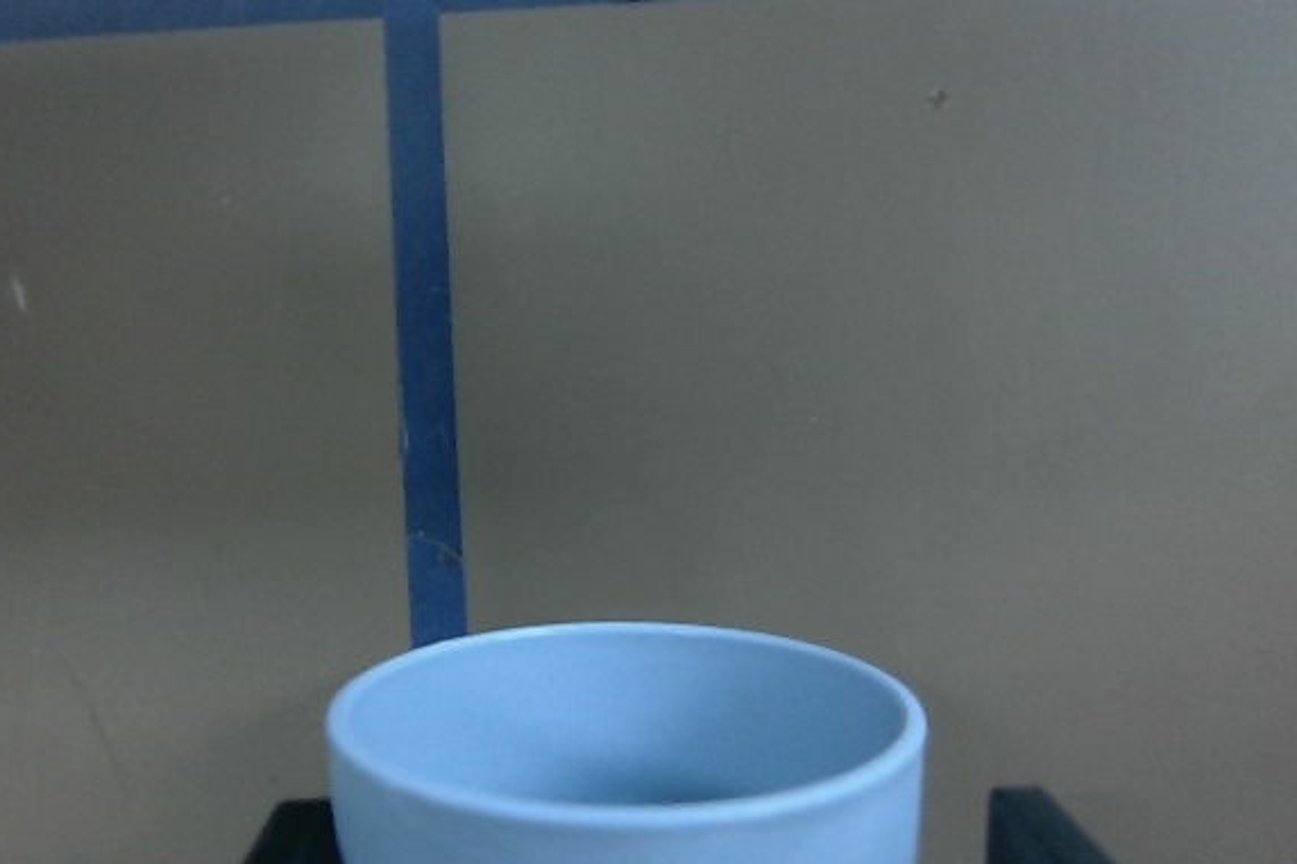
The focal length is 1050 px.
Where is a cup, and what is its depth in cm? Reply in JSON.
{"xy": [715, 747], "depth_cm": 16.9}
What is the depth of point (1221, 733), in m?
0.185
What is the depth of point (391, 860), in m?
0.127
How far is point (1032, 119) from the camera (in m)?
0.188
